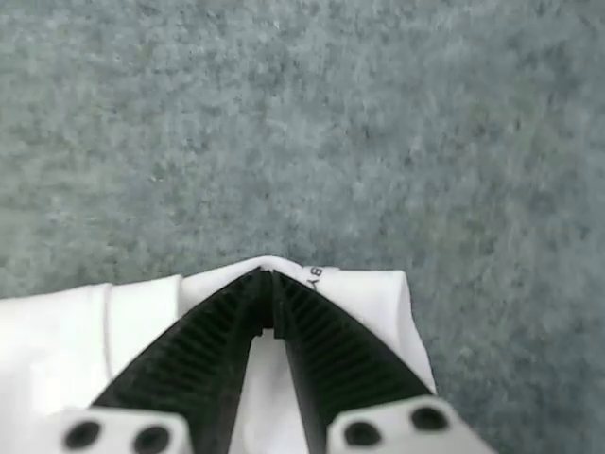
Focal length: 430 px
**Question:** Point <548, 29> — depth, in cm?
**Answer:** 12.5 cm

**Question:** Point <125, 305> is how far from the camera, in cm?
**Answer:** 11.0 cm

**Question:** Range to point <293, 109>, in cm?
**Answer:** 12.3 cm

